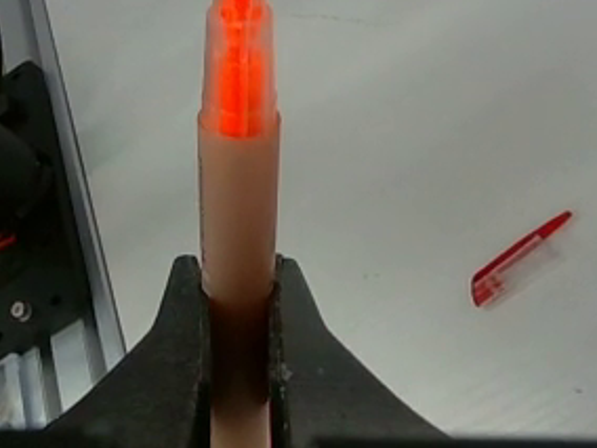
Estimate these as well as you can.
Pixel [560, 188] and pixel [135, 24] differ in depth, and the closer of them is pixel [560, 188].
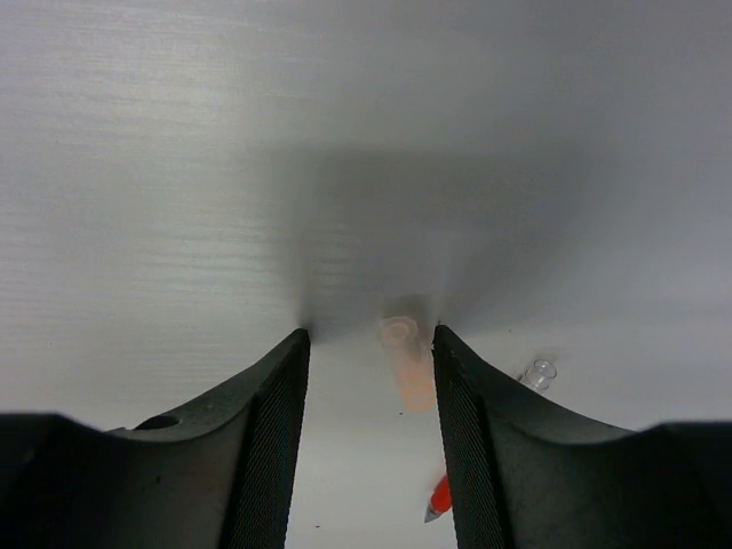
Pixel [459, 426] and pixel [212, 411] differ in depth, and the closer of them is pixel [212, 411].
